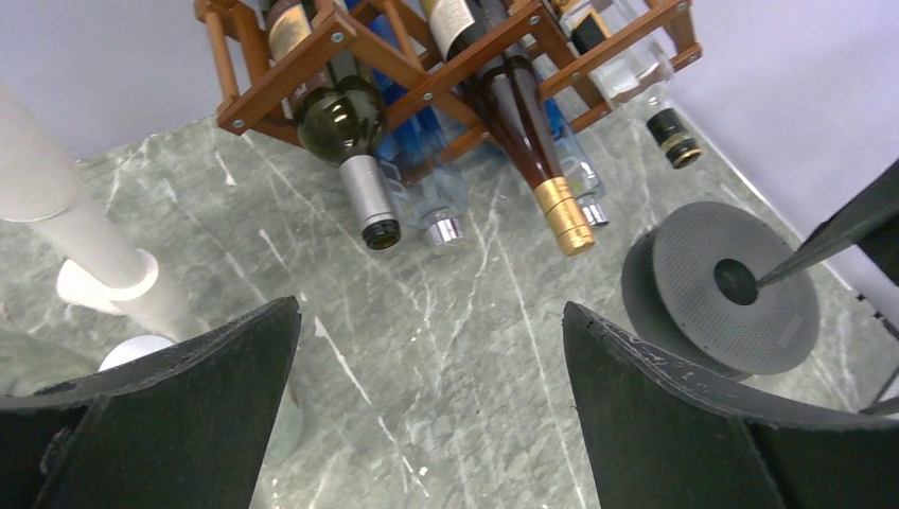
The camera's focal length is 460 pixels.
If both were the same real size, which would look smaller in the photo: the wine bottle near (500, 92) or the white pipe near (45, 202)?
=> the wine bottle
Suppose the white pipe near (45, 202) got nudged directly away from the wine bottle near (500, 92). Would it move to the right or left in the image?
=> left
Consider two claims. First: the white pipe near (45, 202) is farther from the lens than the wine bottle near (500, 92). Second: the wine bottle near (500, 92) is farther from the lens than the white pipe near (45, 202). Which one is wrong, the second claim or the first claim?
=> the first claim
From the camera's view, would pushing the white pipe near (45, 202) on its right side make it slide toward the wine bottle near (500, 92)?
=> no
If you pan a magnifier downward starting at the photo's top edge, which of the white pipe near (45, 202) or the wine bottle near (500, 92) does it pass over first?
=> the wine bottle
